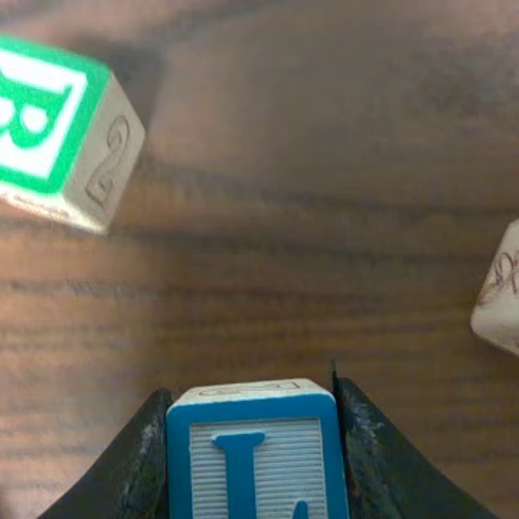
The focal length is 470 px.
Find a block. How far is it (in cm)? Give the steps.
Position in the image: (255, 460)
Edges: (169, 449), (340, 449)
Apparent size = 340 - 169 = 171 px
Physical size: about 3.0 cm
Distance = focal length * physical size / apparent size = 470 * 3.0 / 171 = 8.2 cm
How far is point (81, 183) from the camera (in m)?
0.099
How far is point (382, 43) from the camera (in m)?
0.128
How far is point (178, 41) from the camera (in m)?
0.131
